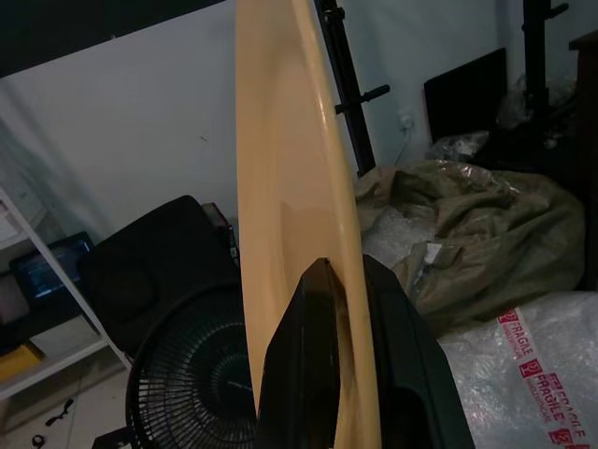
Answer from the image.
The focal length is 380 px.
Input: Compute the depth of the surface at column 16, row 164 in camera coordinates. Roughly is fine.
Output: Approx. 1.20 m
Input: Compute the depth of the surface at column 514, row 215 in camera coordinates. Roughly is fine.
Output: Approx. 0.77 m
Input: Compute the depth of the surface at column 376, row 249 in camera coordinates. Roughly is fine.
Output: Approx. 0.87 m
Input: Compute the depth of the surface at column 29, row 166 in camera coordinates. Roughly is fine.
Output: Approx. 1.22 m
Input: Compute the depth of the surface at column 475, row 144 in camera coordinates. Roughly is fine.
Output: Approx. 1.53 m
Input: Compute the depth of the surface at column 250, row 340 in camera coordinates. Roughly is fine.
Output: Approx. 0.21 m
